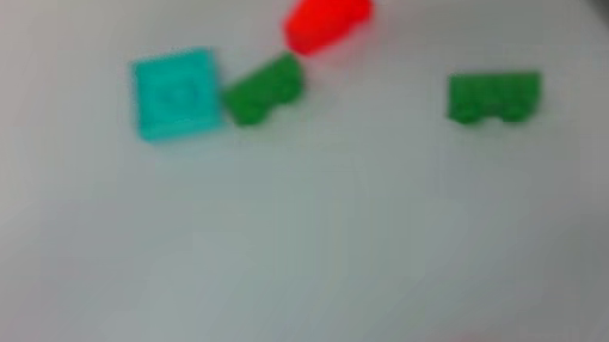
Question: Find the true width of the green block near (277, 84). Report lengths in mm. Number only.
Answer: 14

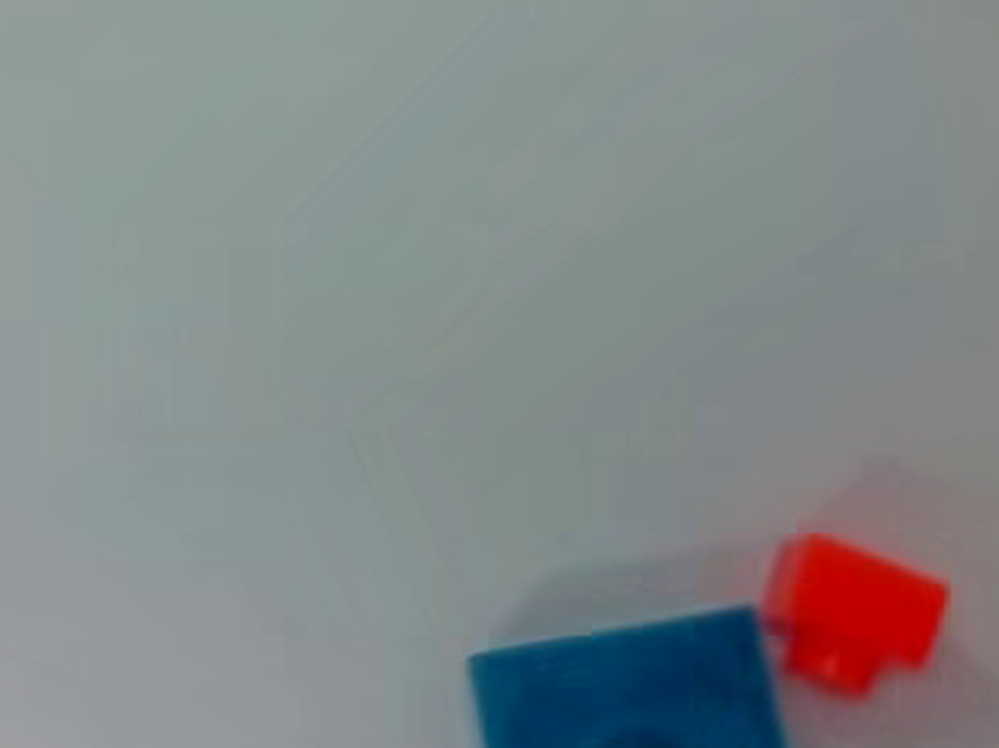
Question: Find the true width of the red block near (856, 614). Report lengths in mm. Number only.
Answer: 18

